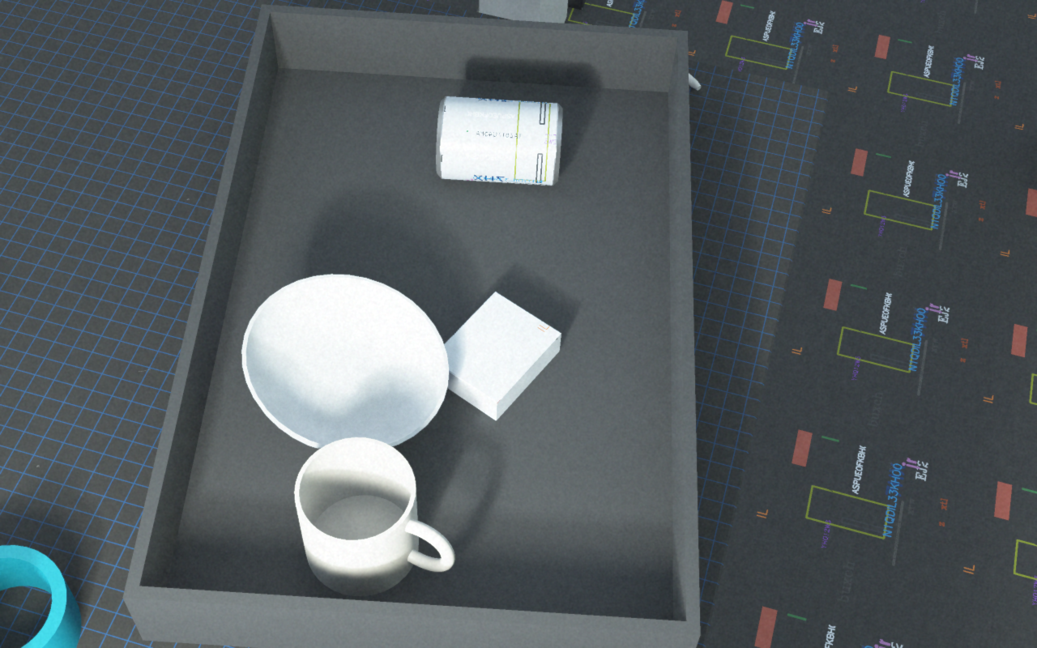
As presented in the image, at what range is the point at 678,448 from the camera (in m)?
1.091

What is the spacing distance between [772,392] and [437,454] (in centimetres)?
124.2

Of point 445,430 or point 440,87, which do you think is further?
point 440,87

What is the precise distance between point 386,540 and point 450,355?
0.205 m

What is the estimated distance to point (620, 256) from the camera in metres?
1.251

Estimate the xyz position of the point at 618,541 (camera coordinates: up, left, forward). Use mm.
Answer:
(-168, -78, 1090)

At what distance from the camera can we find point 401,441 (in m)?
1.070

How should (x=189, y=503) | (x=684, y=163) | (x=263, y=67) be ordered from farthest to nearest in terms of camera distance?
(x=263, y=67), (x=684, y=163), (x=189, y=503)

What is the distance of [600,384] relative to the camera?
1.172 metres

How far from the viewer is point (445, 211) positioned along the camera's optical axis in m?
1.275

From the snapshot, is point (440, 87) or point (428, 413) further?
point (440, 87)

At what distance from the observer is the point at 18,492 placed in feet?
3.611

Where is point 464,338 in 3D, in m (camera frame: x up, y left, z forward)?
(-0.012, 0.044, 1.161)

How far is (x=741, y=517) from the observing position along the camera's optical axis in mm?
2143

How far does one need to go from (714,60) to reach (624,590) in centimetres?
181.5

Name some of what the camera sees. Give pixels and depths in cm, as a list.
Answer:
- bowl (344, 361): 113.5 cm
- box (498, 355): 115.2 cm

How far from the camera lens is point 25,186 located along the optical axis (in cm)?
127.9

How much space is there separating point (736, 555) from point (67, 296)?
1204 millimetres
